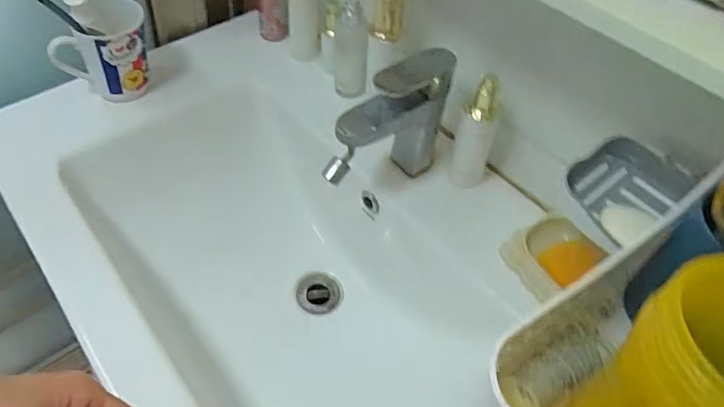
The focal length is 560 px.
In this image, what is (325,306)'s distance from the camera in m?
0.79

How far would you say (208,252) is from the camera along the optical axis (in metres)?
0.76

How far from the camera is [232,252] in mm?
770

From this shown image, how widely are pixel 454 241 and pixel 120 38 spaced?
482 mm

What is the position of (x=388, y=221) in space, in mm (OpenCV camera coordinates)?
(33, 23, 748)

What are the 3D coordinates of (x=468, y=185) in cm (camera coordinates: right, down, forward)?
(12.8, -2.3, 70.2)

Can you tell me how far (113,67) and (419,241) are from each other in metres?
0.45

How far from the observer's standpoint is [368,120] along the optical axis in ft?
1.94

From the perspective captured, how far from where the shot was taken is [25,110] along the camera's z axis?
69.0 cm

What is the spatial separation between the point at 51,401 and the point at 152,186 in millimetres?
453

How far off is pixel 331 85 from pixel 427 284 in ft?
1.02

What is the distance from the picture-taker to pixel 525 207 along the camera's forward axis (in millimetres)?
702

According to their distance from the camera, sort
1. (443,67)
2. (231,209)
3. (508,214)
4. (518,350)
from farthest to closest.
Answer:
(231,209) > (508,214) > (443,67) > (518,350)

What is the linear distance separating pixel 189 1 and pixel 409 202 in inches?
25.43

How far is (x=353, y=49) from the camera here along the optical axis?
75.2cm

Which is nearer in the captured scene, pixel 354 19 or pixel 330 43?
pixel 354 19

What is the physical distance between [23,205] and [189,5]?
1.885 feet

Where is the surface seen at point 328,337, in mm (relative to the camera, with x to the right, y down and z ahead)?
(-48, 183, 779)

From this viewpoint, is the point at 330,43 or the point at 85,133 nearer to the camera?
the point at 85,133

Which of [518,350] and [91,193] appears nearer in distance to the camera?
[518,350]

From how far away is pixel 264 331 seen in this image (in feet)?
2.54

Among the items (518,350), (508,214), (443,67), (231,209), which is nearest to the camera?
(518,350)

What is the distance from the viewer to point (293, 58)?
0.85 m
